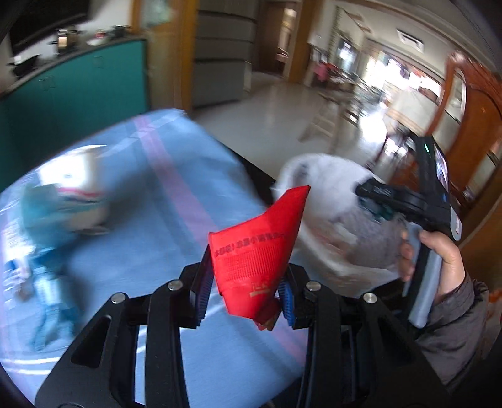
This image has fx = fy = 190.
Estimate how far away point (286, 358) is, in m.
0.12
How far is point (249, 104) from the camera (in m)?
1.98
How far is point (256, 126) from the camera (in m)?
1.55
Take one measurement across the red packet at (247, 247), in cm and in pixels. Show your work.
Real span ~ 4.2 cm
Edge pixels: (208, 238), (289, 257)
Span in pixels = sqrt((289 - 208)**2 + (257 - 238)**2) = 83 px
